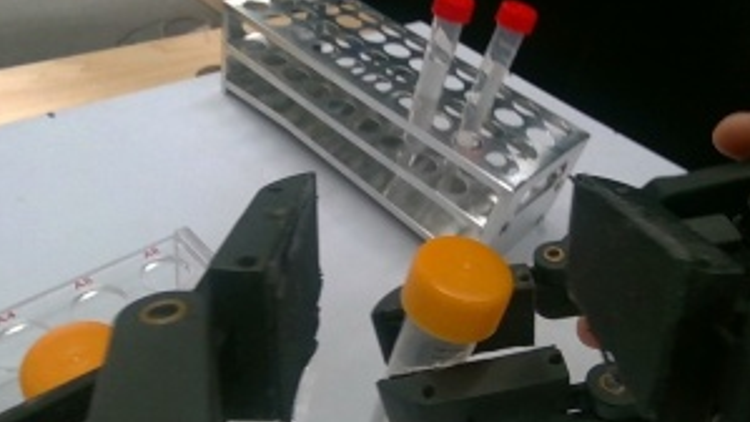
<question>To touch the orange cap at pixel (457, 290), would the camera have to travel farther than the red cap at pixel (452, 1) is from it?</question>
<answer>No</answer>
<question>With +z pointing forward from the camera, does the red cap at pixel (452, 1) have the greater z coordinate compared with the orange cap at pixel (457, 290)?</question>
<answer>Yes</answer>
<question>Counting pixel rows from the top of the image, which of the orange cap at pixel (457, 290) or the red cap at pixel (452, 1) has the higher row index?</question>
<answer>The orange cap</answer>
